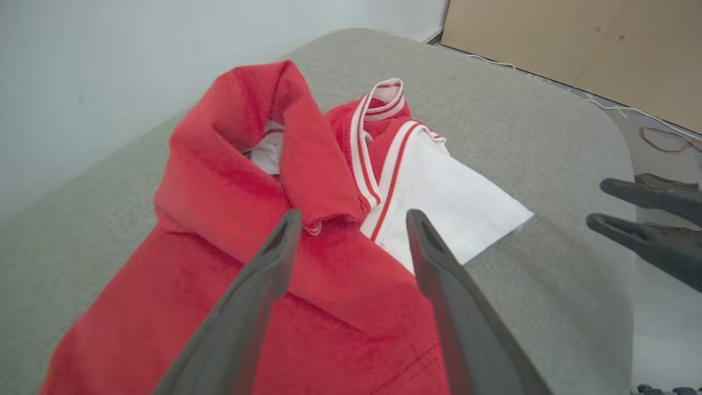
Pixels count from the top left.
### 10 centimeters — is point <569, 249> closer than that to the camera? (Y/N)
N

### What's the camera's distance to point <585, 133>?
about 32.1 centimeters

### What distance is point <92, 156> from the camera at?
about 35.2 centimeters

